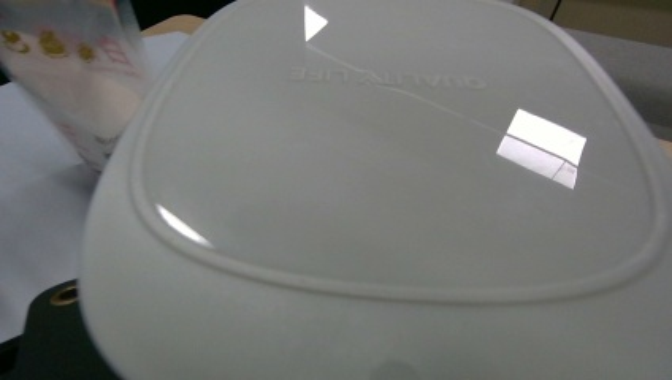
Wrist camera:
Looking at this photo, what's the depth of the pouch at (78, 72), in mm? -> about 202 mm
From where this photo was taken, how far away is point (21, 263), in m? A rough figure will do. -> about 0.24 m
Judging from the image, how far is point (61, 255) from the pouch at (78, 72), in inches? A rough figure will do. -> about 5 in
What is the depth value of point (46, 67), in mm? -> about 197 mm
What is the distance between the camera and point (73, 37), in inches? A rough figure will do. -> about 7 in
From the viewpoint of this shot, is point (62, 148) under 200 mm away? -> no
